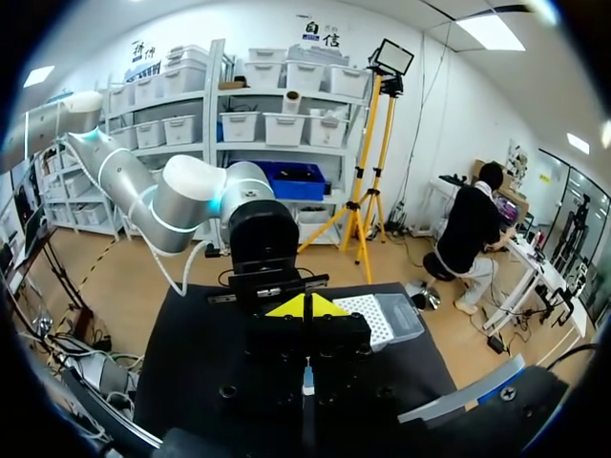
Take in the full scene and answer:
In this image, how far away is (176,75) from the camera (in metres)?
0.96

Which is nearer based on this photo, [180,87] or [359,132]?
[180,87]

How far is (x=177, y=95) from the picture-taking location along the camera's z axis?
105.1 cm

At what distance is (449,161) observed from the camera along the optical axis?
7.015 ft

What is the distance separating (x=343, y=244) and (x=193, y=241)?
147.2cm

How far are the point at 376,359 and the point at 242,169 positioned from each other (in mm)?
476

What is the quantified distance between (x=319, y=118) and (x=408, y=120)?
124.4cm

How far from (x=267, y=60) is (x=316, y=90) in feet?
1.49

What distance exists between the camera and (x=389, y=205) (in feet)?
7.71

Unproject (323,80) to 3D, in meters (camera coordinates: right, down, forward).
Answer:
(0.109, -1.135, 1.320)

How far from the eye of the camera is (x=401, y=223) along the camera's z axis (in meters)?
2.43

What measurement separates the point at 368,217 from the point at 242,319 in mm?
1592

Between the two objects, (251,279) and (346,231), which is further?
(346,231)

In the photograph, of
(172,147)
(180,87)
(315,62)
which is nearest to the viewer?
(180,87)

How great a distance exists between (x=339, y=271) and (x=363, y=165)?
90.4 centimetres

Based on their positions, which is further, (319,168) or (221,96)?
(319,168)

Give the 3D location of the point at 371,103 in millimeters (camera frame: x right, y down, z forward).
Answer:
(441, -843, 1200)

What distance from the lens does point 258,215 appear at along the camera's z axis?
16.6cm

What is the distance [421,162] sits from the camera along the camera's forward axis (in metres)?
2.11

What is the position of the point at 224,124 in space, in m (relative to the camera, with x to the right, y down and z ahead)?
(-0.622, -0.720, 1.261)

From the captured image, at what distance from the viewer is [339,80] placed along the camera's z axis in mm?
1178

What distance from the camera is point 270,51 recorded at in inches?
42.13

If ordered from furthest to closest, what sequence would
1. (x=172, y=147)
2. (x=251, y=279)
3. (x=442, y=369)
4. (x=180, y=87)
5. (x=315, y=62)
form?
(x=315, y=62) > (x=172, y=147) > (x=180, y=87) > (x=442, y=369) > (x=251, y=279)
